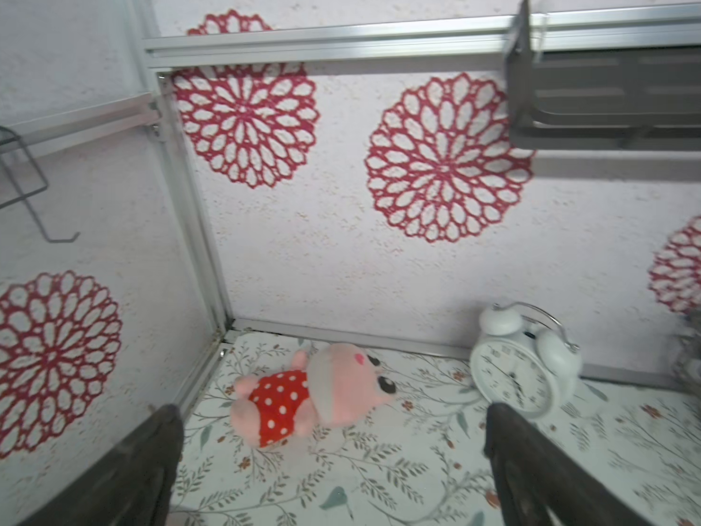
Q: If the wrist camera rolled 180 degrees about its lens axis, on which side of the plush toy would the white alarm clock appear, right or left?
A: left
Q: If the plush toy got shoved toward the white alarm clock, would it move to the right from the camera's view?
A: yes
